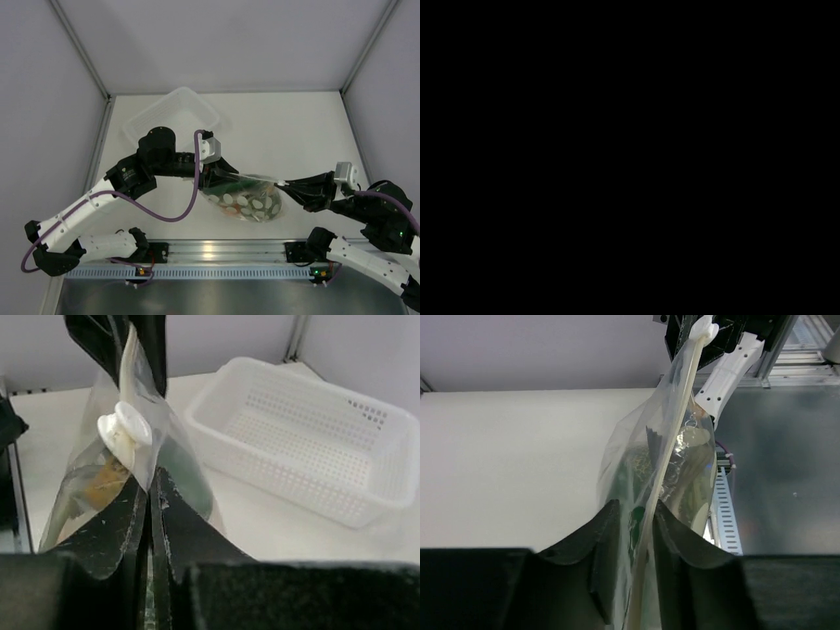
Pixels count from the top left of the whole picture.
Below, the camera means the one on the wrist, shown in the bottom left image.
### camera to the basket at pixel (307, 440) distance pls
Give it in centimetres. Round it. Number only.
81

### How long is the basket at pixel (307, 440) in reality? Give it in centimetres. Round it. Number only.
36

